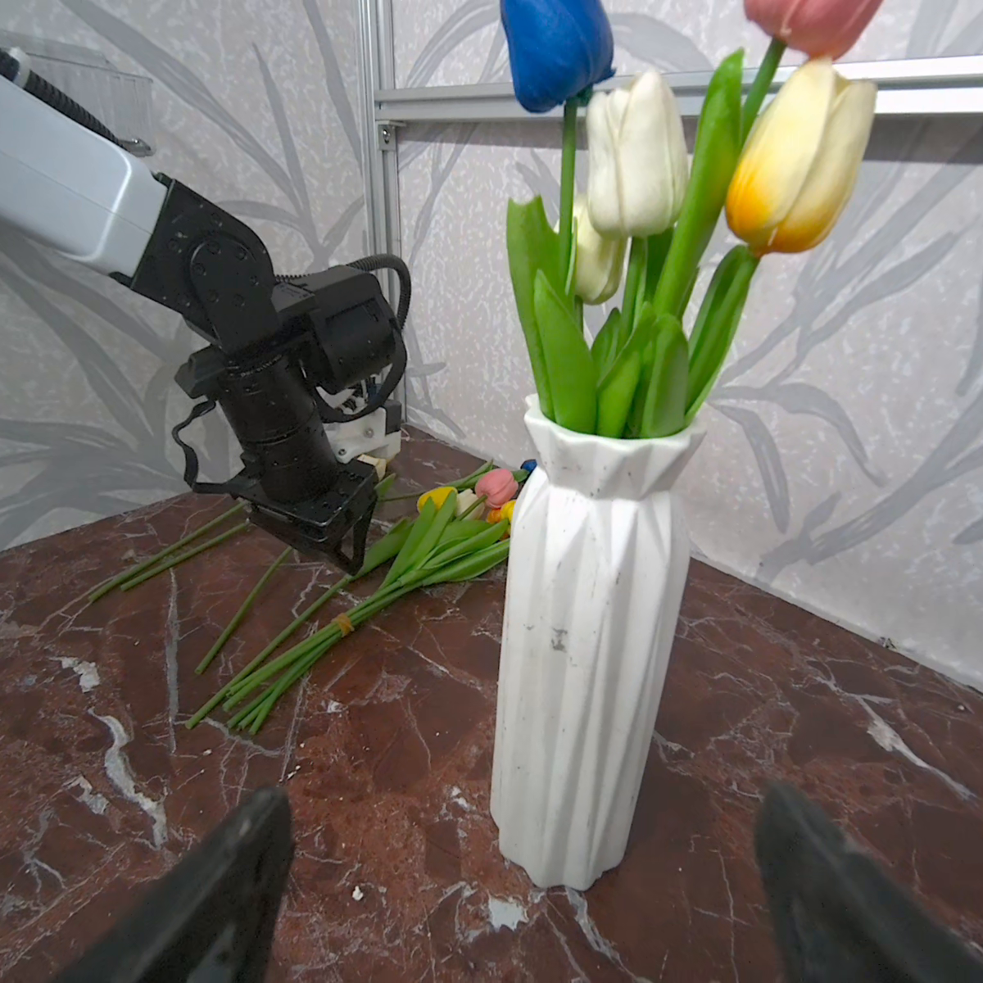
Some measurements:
<question>What's the minimum gripper opening that fits around the yellow tulip @ [796, 172]?
[A] 0.008 m
[B] 0.032 m
[C] 0.016 m
[D] 0.004 m</question>
<answer>[B] 0.032 m</answer>
<question>Could you estimate how far the white tulip @ [638, 158] is from the camera?
[A] 0.176 m
[B] 0.125 m</question>
<answer>[A] 0.176 m</answer>
<question>ok so the white ribbed vase and the yellow tulip @ [796, 172], which one is further away from the camera in this shot
[A] the white ribbed vase
[B] the yellow tulip</question>
<answer>[A] the white ribbed vase</answer>
